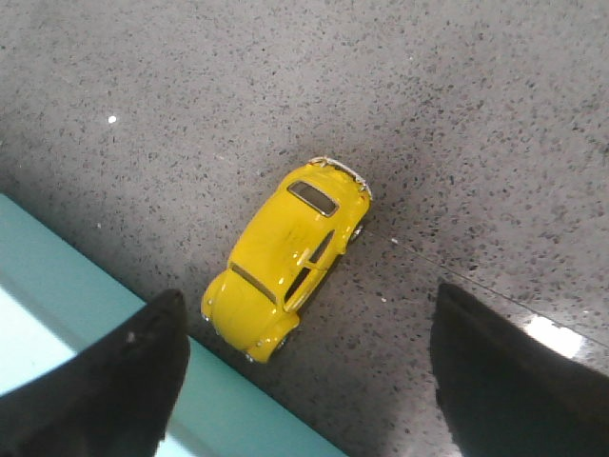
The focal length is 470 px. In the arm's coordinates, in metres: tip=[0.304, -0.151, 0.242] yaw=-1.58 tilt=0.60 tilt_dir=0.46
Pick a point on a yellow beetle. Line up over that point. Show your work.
Yellow beetle: pixel (305, 226)
Spot straight below the gripper: (369, 318)
Gap right in the image ≈ -0.023 m
Gap up in the image ≈ 0.042 m
Image right, in the arm's axes = (cos(yaw), sin(yaw)) = (cos(-1.58), sin(-1.58)) = (-0.009, -1.000)
Image up, in the arm's axes = (-sin(yaw), cos(yaw)) = (1.000, -0.009)
Move = gap right × image right + gap up × image up = -0.023 × (-0.009, -1.000) + 0.042 × (1.000, -0.009) = (0.042, 0.023) m
New position = tip + move = (0.304, -0.151) + (0.042, 0.023) = (0.346, -0.128) m
Distance to move = √(0.042² + 0.023²) = 0.048 m
Lined up before the move (within 0.02 m)? 0.048 ≥ 0.02, so no
